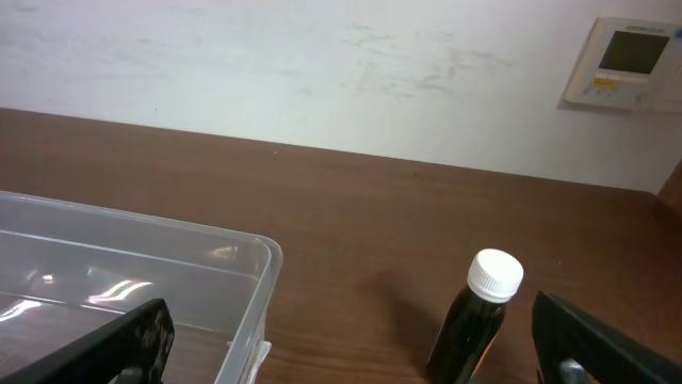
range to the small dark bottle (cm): 21.9
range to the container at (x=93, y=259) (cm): 26.1
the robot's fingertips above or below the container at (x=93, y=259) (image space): below
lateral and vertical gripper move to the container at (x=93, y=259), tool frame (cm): 18.7 left; 8.5 down
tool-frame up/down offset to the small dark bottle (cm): 9.4 down
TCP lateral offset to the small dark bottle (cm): 8.7 right
